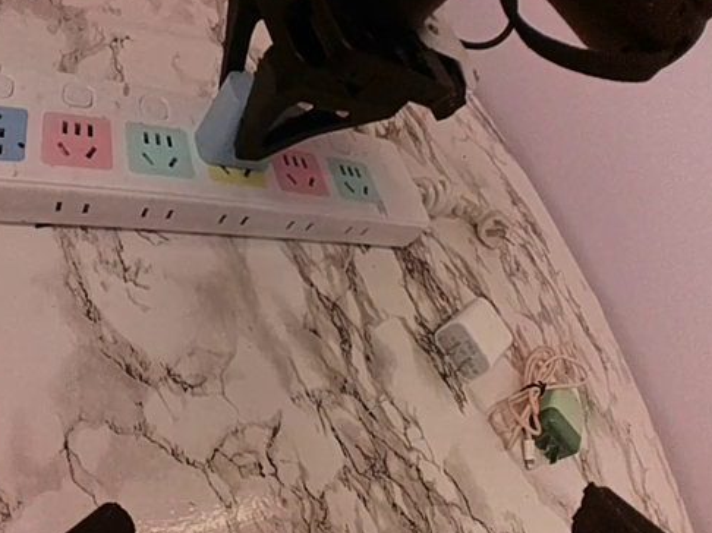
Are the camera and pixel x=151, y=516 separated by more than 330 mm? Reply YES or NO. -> NO.
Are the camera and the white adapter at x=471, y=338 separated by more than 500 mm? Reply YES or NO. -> NO.
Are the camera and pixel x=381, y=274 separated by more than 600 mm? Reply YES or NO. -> NO.
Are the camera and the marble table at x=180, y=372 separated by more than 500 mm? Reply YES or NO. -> NO.
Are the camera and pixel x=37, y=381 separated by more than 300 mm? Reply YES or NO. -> NO.
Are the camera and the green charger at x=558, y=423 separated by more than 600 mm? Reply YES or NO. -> NO.
